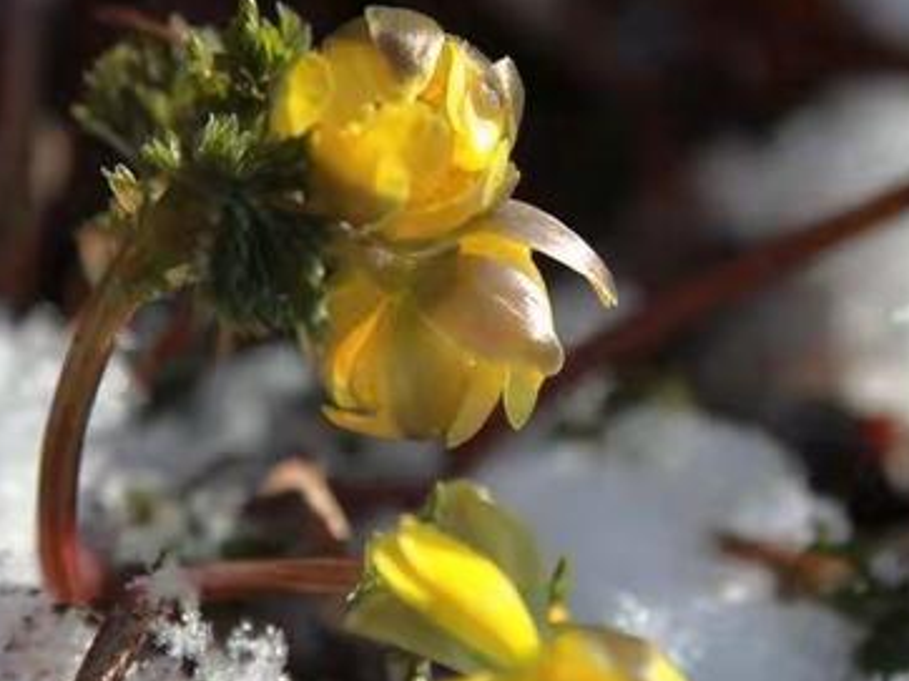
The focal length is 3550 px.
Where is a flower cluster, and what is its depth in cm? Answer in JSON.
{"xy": [423, 229], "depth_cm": 31.6}
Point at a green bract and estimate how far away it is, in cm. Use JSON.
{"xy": [212, 167], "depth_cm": 31.4}
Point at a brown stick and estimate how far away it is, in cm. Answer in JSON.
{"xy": [779, 262], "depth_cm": 42.6}
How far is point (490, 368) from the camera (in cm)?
32.7
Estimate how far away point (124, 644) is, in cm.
32.4
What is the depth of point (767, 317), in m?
0.46
